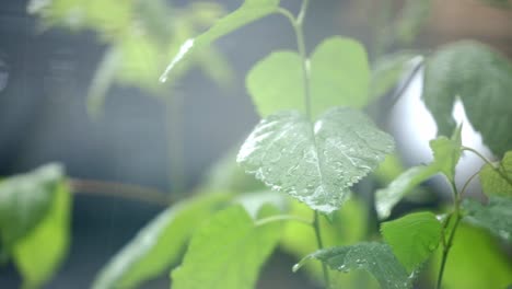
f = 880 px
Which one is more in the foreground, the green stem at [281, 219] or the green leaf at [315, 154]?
The green leaf.
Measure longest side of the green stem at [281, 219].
~3.1 centimetres.
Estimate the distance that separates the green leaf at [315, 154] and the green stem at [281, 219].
~10.2 centimetres.
